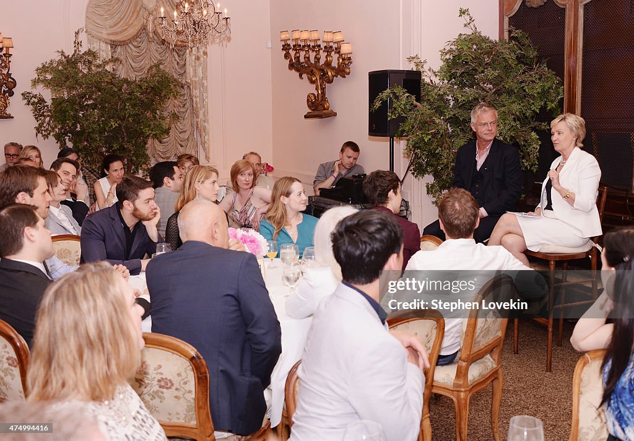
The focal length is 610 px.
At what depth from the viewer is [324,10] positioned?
27.1 feet

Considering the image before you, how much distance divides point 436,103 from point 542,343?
7.59ft

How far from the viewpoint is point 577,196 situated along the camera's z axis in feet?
14.3

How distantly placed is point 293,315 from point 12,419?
158cm

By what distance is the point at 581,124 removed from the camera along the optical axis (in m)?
4.43

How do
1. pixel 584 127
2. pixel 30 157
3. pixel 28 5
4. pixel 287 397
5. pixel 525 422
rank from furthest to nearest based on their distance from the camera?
pixel 28 5 > pixel 30 157 > pixel 584 127 > pixel 287 397 > pixel 525 422

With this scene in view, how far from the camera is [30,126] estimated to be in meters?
8.57

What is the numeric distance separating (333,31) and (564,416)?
19.5ft

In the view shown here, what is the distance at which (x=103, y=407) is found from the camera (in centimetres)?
152

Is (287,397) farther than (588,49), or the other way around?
(588,49)

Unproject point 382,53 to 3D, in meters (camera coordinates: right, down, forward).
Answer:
(0.75, -1.91, 7.00)

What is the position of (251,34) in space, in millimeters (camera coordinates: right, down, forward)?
(-1060, -2992, 9844)

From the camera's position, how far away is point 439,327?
2.47 m

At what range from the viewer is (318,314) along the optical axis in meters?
1.87

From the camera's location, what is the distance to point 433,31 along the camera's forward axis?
627cm

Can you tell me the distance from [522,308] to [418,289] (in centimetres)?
207

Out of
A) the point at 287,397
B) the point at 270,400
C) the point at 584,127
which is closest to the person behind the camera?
the point at 287,397

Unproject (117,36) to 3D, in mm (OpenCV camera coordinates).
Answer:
(-2975, -2753, 9148)

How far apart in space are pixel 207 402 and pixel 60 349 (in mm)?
852

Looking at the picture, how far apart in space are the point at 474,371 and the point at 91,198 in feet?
20.8

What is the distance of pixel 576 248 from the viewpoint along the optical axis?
4402 millimetres

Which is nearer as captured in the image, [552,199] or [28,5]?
[552,199]

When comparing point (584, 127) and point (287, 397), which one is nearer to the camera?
point (287, 397)
